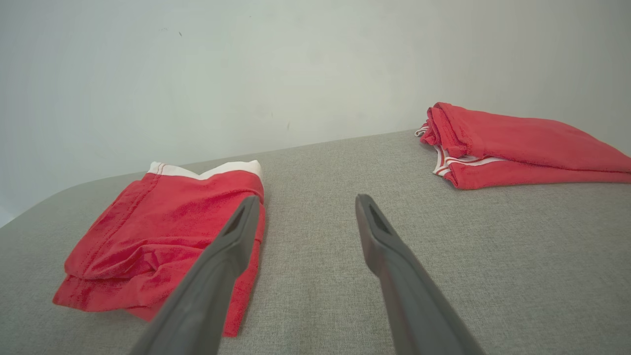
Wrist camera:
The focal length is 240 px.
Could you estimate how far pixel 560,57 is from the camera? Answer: Looks like 19.5 in.
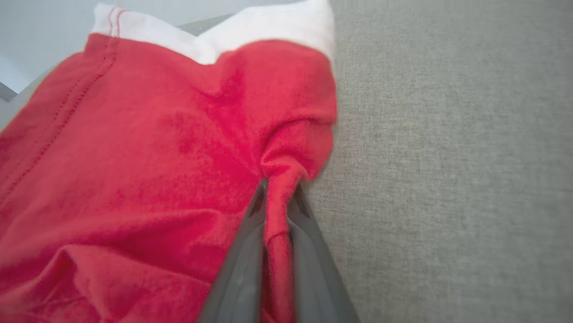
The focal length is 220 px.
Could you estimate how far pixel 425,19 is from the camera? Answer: Looks like 6.2 in.
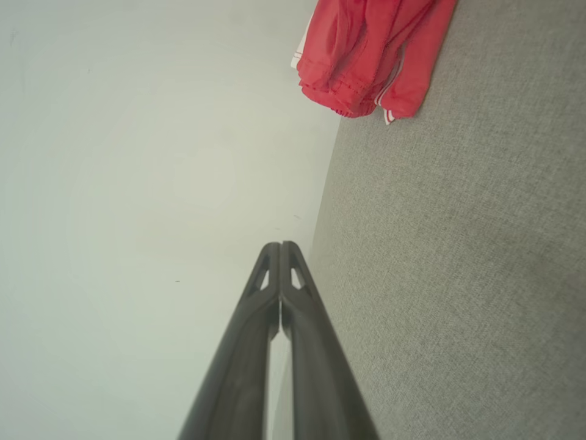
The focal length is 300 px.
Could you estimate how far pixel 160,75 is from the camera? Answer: Looks like 21.1 in.
